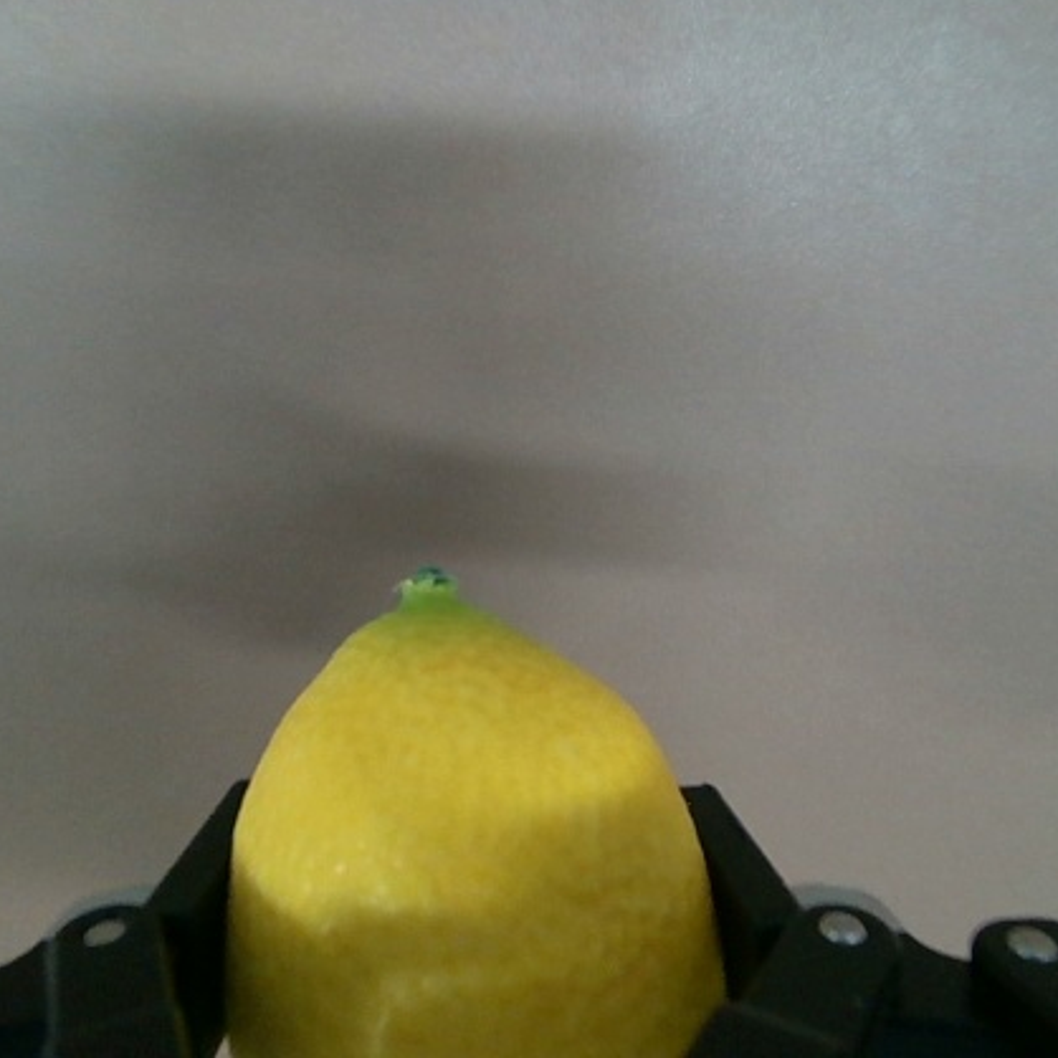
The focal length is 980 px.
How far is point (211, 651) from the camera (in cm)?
31.8
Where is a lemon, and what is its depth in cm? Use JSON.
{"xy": [469, 879], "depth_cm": 10.9}
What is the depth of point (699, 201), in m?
0.27
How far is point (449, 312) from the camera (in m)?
0.28
